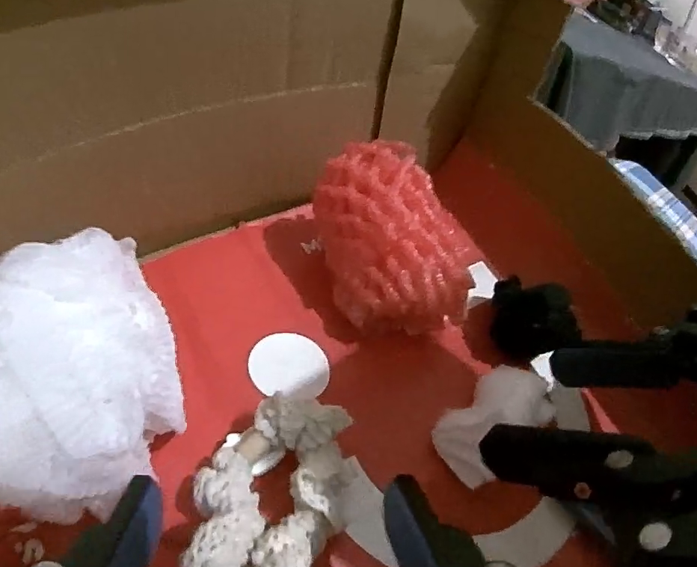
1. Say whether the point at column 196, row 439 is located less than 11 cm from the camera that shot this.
no
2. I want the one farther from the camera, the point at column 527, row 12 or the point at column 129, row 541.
the point at column 527, row 12
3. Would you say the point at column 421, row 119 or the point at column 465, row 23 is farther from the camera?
the point at column 421, row 119
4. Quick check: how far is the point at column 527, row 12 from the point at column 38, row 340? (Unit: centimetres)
24.1 cm
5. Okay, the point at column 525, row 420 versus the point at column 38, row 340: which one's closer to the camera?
the point at column 38, row 340
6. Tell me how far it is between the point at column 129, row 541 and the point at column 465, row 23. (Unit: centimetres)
23.7 cm
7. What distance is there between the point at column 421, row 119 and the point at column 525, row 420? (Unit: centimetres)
15.1 cm
